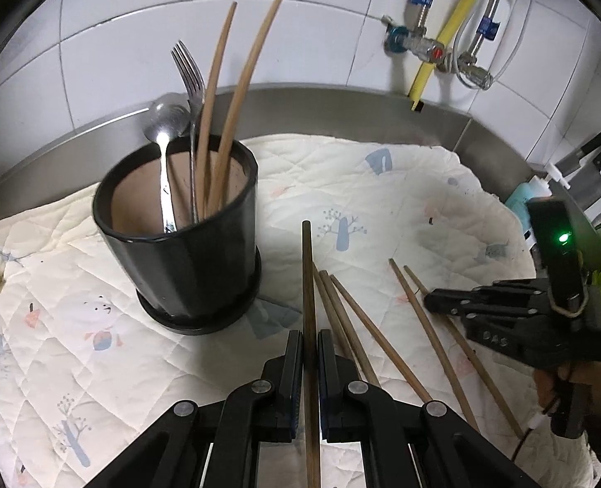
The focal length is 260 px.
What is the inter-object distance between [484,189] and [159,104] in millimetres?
558

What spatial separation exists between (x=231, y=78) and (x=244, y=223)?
0.20 meters

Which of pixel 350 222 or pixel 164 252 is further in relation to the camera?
pixel 350 222

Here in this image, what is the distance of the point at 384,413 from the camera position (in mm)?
61

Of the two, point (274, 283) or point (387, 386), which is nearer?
point (387, 386)

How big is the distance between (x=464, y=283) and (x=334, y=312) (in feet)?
0.55

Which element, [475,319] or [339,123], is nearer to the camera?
[475,319]

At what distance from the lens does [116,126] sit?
180mm

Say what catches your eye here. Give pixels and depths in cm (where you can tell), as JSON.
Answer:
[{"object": "blue bottle", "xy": [523, 202], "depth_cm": 30.8}, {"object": "spoon", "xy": [163, 148], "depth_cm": 15.8}, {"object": "yellow hose", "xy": [452, 26]}, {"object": "black utensil cup", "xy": [179, 247], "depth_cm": 11.0}, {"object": "dark wooden chopstick", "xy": [307, 281], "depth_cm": 14.9}, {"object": "fork", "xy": [190, 78], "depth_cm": 14.9}]

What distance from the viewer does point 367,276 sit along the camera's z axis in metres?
0.24

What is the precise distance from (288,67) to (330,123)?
93 mm

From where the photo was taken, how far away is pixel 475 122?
0.39 m

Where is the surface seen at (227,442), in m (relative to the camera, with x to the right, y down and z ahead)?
(-0.020, 0.051, 0.050)

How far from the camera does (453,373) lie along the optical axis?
179 millimetres

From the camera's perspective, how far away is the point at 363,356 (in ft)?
0.61

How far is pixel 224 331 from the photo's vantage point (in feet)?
0.61

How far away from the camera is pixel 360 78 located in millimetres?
288

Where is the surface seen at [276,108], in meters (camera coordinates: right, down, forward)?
(-0.028, -0.152, 0.257)
